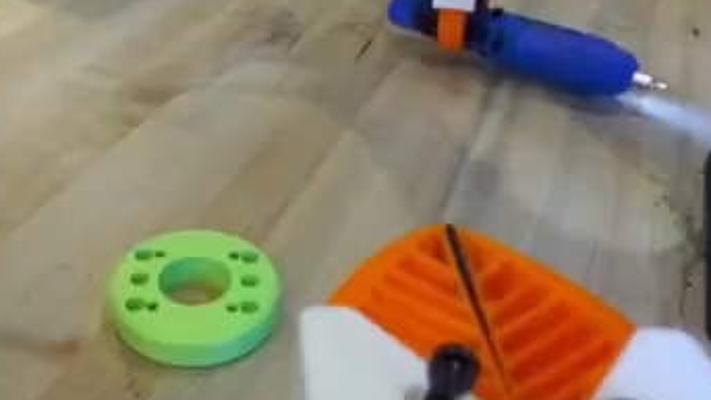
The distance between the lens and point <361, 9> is 75.3 centimetres.
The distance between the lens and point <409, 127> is 57.8 centimetres.
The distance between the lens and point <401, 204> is 49.5 centimetres.
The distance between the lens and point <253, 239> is 45.0 centimetres.
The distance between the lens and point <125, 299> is 36.7 centimetres.
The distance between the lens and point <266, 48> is 66.3 centimetres.
